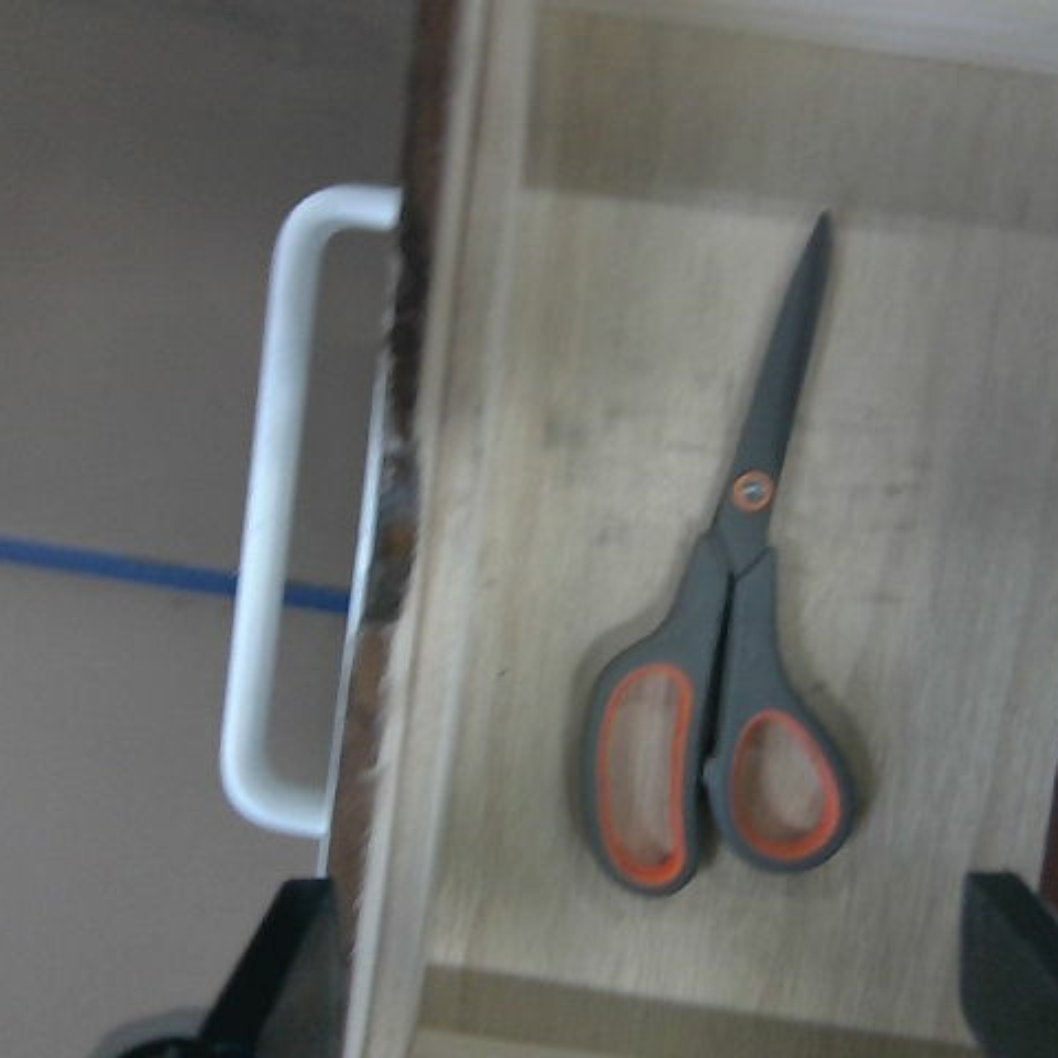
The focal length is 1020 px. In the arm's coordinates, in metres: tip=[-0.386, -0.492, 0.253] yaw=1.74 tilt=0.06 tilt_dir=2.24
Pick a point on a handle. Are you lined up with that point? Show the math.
Handle: pixel (774, 772)
Going straight down, the gripper lands at: (580, 693)
Error right in the picture: about 0.056 m
Error up in the picture: about -0.022 m
Picture right, in the arm's axes = (cos(yaw), sin(yaw)) = (cos(1.74), sin(1.74)) = (-0.168, 0.986)
Picture up, in the arm's axes = (-sin(yaw), cos(yaw)) = (-0.986, -0.168)
Move = error right * picture right + error up * picture up = 0.056 * (-0.168, 0.986) + (-0.022) * (-0.986, -0.168) = (0.012, 0.059) m
Goal = tip + move = (-0.386, -0.492) + (0.012, 0.059) = (-0.374, -0.433) m
Distance to move = sqrt(0.012^2 + 0.059^2) = 0.060 m
Lined up (within 0.02 m)? 0.060 >= 0.02, so no
